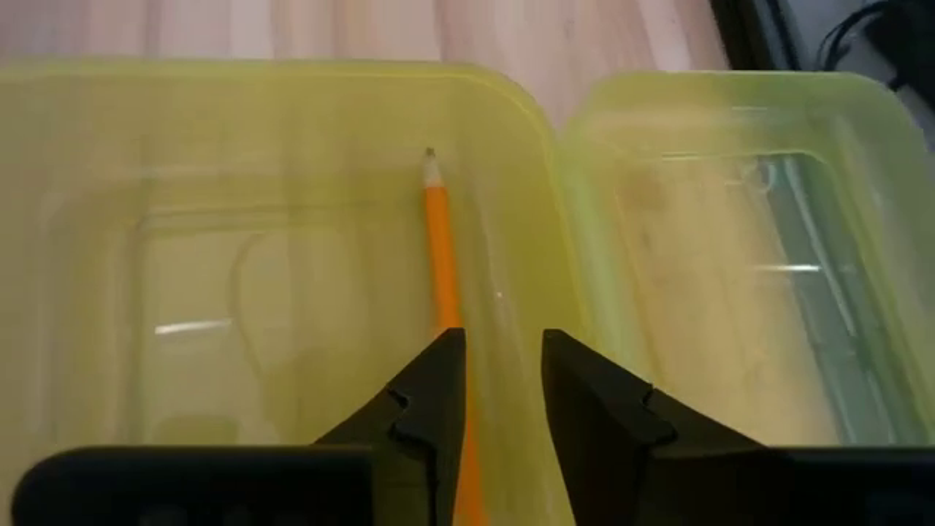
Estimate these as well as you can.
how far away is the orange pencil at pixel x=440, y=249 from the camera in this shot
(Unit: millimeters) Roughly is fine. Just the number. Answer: 143
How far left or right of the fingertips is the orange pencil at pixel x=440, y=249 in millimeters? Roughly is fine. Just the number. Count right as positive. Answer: -18
